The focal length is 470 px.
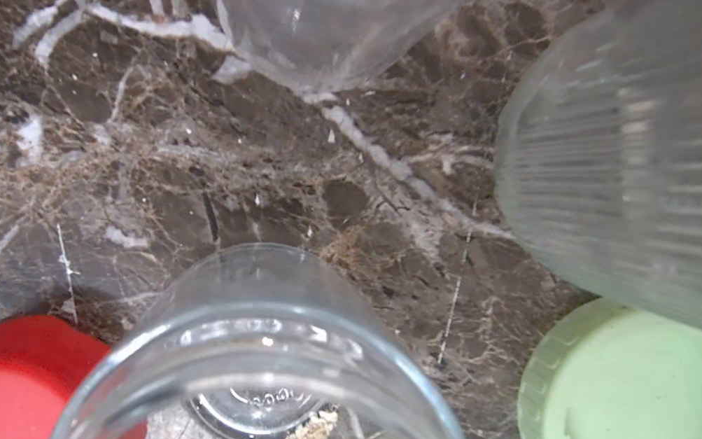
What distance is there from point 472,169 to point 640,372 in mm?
94

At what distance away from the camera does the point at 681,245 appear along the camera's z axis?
101 mm

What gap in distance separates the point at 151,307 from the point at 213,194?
44 mm

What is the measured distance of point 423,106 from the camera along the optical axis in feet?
0.581

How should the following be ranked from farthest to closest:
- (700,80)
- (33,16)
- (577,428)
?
1. (577,428)
2. (33,16)
3. (700,80)

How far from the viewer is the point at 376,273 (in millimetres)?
179

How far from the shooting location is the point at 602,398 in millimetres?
189

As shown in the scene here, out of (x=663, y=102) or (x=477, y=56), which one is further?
(x=477, y=56)

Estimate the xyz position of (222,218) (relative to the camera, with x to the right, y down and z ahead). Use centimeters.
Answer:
(-4.8, 0.0, 16.6)

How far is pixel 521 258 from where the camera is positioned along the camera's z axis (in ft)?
0.617

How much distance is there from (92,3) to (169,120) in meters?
0.045

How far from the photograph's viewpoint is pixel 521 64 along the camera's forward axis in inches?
7.20

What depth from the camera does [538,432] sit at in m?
0.181

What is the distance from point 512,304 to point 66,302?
167mm

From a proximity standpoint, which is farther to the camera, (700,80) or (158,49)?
(158,49)

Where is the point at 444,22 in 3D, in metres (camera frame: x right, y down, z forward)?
(0.030, -0.064, 0.176)

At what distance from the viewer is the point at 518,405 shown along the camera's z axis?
0.191m
